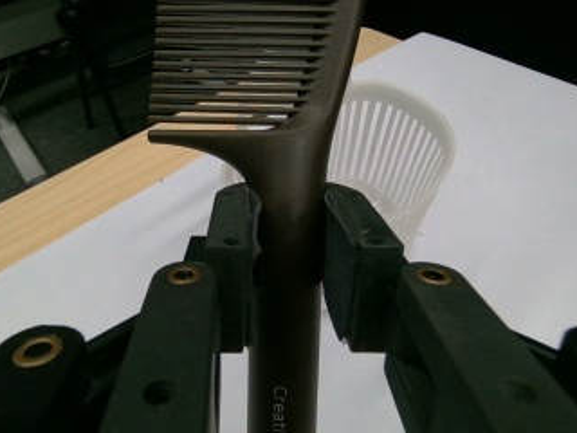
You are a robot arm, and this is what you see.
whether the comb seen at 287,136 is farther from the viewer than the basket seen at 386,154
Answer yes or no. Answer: no
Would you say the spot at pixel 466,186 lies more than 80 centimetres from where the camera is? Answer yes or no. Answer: no
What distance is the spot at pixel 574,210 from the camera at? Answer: Around 32.3 centimetres.
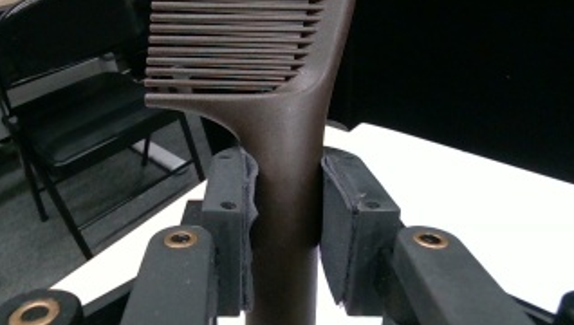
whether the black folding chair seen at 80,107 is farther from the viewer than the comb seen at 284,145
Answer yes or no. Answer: yes
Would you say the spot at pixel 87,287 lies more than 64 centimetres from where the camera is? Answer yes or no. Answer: no
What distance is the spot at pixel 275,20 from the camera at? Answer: Around 9.9 centimetres.
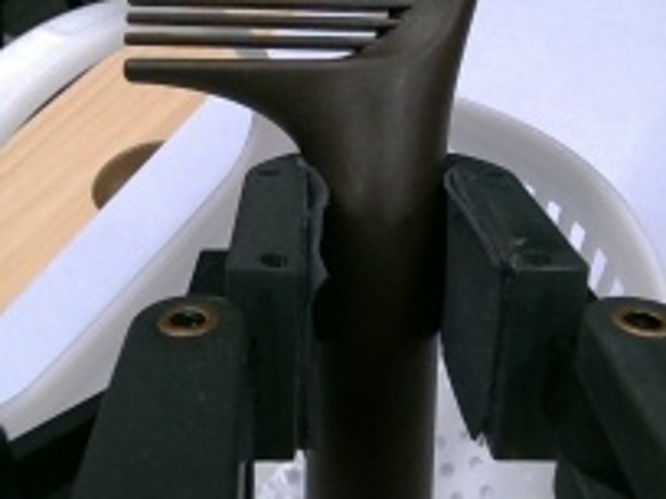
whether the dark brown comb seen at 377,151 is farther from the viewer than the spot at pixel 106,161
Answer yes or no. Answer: no
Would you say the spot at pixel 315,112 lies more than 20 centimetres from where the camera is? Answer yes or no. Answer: no
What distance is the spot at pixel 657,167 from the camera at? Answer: Around 26.4 centimetres.
